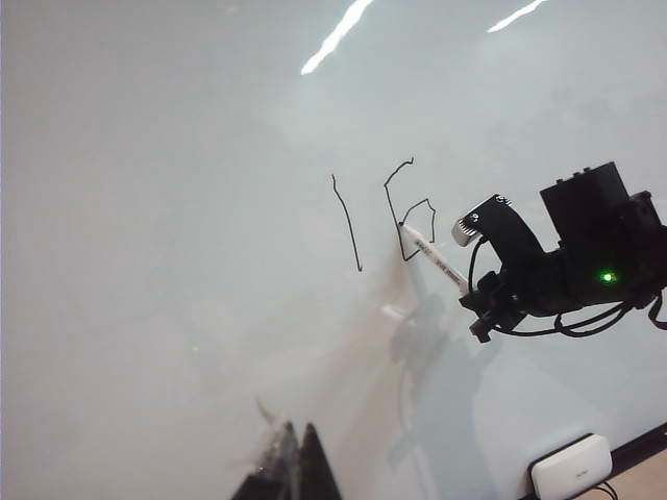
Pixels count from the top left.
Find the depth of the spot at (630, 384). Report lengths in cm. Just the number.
72.8
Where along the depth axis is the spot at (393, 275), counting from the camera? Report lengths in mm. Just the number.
592
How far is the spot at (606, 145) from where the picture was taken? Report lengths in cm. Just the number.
67.1
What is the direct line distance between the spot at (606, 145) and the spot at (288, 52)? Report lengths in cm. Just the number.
46.1
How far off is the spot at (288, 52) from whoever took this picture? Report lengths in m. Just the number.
0.528
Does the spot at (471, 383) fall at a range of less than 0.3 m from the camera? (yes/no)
No
